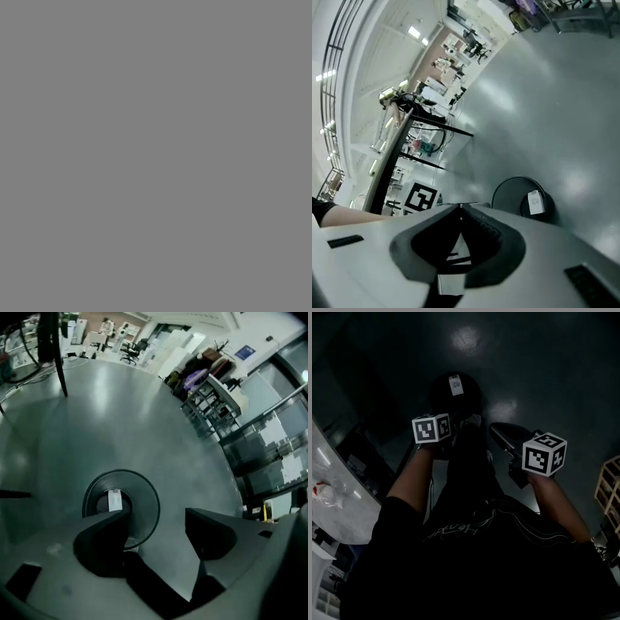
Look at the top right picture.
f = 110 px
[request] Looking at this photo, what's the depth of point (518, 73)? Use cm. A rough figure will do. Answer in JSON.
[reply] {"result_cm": 101}
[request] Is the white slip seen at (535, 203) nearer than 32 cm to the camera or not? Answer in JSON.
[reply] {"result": false}
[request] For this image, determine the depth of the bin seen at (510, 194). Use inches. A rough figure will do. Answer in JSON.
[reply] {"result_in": 26}
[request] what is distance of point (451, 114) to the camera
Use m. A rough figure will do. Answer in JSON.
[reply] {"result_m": 2.31}
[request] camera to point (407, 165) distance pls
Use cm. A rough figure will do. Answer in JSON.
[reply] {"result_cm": 343}
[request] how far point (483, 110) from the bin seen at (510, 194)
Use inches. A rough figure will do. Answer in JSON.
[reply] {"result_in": 41}
